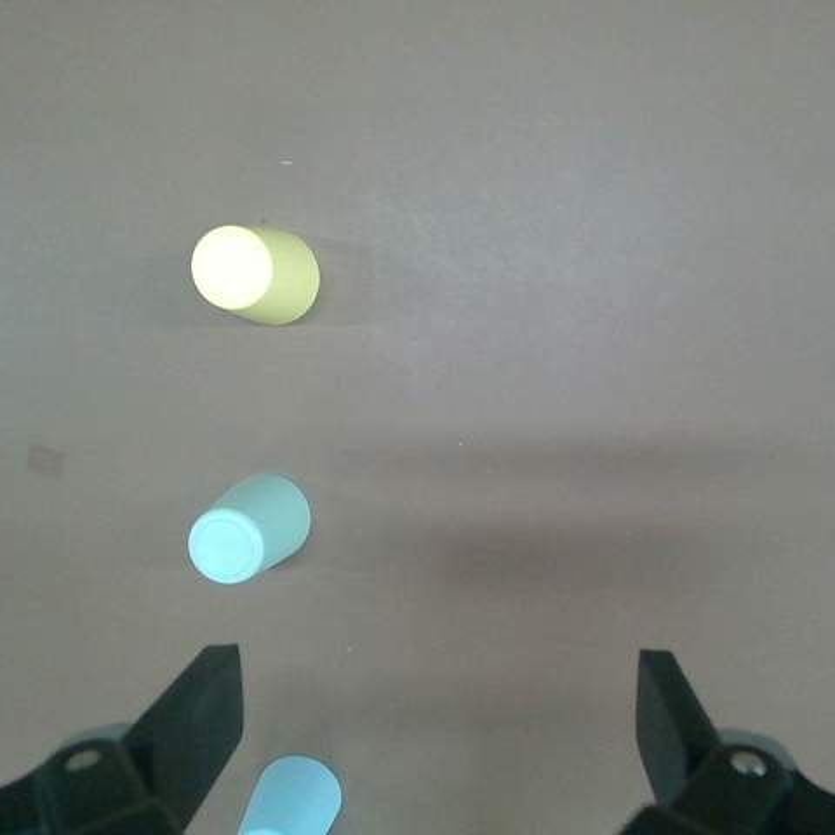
what is distance of the light blue cup @ (256,522) to the camera
Tell me briefly.
Depth: 0.482 m.
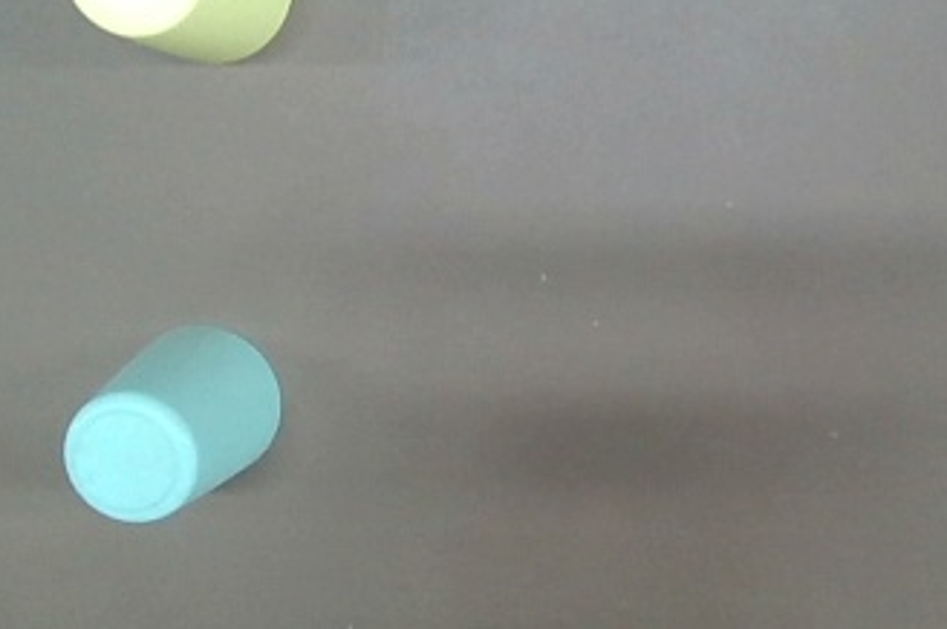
what is distance of the light blue cup @ (189,411) to the camera
Tell me briefly.
Depth: 0.458 m.
